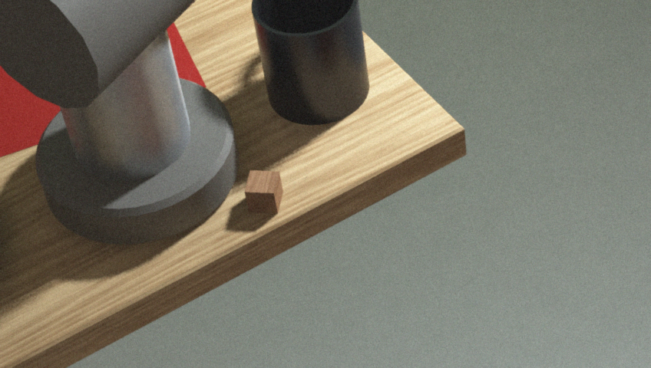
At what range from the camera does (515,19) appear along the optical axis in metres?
2.60

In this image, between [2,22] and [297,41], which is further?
[297,41]

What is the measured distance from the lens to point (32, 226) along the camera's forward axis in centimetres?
111.6

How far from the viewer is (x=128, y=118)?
3.433 feet

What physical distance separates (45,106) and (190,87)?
4.98 inches

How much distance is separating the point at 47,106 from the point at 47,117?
0.039 ft

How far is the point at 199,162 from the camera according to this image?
109.0cm

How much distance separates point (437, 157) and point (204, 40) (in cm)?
21.5

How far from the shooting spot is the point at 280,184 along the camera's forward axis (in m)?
1.10

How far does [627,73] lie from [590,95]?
0.07 meters

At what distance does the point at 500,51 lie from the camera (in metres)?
2.55

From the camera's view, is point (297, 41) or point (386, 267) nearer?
point (297, 41)

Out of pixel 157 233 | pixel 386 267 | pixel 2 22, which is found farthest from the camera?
pixel 386 267

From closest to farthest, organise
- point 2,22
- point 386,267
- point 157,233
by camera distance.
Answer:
point 2,22 → point 157,233 → point 386,267

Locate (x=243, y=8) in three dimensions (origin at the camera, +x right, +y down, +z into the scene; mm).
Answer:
(-63, -136, 1253)

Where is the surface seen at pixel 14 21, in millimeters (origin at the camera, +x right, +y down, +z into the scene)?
(-189, -99, 982)

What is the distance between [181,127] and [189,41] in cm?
16.1

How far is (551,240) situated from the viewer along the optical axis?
7.438ft

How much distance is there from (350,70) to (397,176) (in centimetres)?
8.1

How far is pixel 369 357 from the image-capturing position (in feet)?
7.09

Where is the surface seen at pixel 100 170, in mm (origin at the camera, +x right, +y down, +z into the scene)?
(-150, -9, 1084)

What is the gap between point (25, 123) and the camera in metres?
1.19
